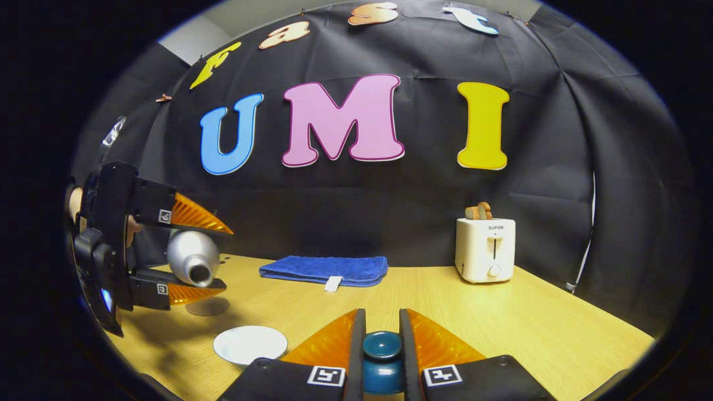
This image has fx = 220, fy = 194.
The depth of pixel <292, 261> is 67.4 centimeters.
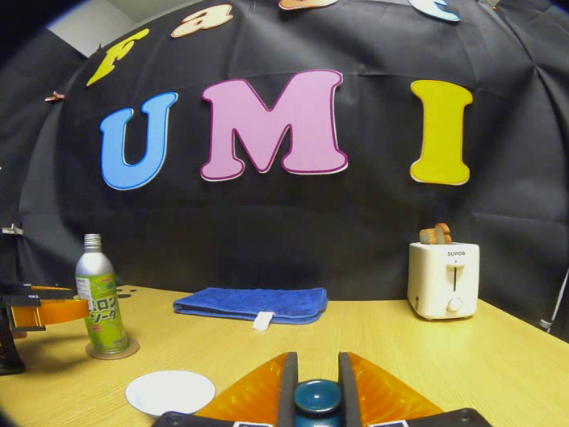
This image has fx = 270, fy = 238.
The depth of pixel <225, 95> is 67.1 centimeters.
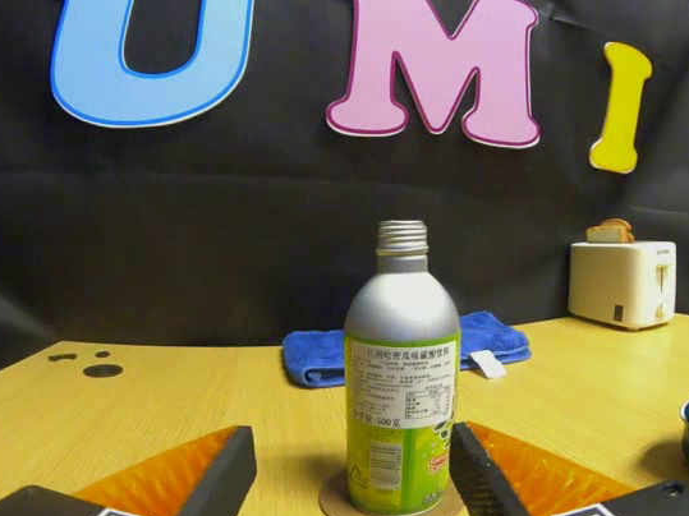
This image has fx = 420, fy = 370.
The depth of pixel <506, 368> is 39.6 centimeters.
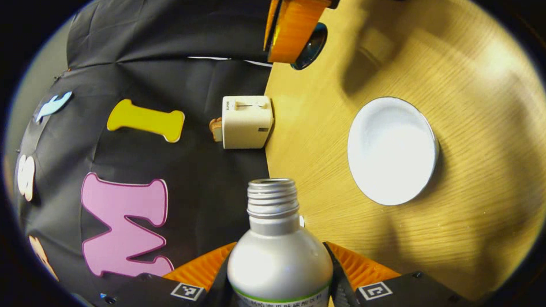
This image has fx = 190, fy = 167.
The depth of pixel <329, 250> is 10.5 centimeters.
